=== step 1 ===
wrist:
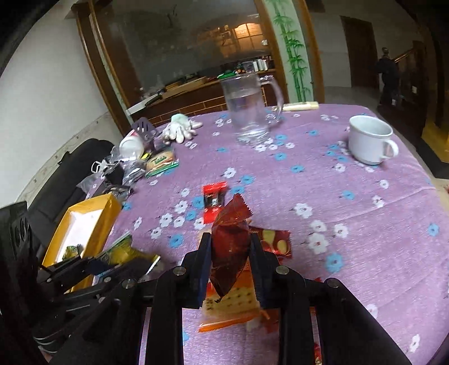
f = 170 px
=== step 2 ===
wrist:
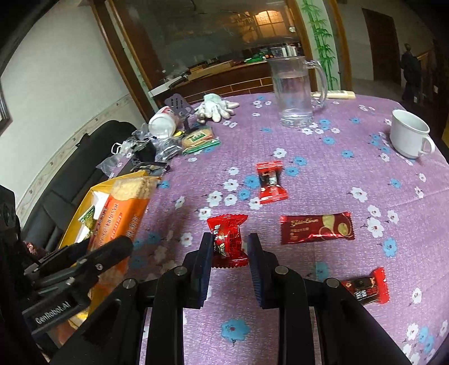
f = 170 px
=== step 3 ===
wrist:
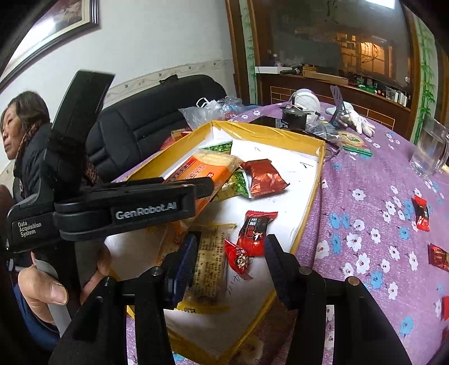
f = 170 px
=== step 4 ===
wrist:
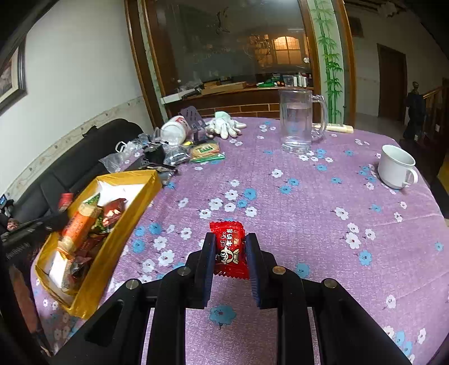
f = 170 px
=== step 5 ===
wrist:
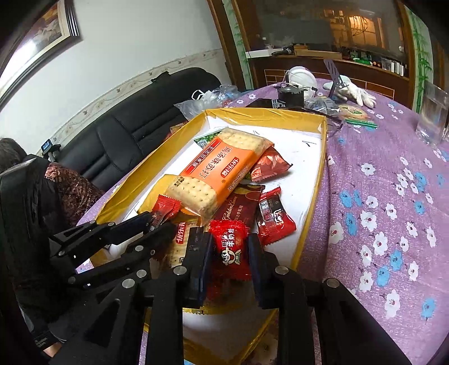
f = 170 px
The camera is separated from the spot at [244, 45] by one hundred one centimetres.
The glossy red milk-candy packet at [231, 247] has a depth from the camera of eleven centimetres.
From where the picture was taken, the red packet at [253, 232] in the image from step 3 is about seventeen centimetres away.
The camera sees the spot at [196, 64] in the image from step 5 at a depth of one hundred twenty-six centimetres.
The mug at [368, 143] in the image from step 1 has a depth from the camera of twenty centimetres.
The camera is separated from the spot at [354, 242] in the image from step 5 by twelve centimetres.
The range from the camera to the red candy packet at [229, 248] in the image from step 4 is eleven centimetres.
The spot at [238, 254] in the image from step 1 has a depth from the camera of eleven centimetres.
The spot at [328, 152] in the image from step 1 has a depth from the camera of twenty-seven centimetres.
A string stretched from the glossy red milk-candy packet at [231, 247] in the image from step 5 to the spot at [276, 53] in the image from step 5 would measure one hundred thirty-three centimetres.
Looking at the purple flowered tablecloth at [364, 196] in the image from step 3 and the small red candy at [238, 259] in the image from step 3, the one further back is the purple flowered tablecloth.
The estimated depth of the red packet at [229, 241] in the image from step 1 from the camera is eleven centimetres.
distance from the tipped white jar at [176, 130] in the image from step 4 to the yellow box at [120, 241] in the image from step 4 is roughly thirty-eight centimetres
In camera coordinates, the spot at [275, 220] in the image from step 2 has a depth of twenty centimetres.
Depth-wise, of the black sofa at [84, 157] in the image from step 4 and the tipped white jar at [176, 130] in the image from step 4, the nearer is the tipped white jar.
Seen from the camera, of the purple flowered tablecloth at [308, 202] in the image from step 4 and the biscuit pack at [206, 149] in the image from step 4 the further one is the biscuit pack.
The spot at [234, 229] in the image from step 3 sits nineteen centimetres from the camera.
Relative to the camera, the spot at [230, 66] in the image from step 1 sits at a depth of one hundred centimetres.
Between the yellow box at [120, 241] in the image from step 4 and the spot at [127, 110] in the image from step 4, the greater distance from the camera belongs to the spot at [127, 110] in the image from step 4.
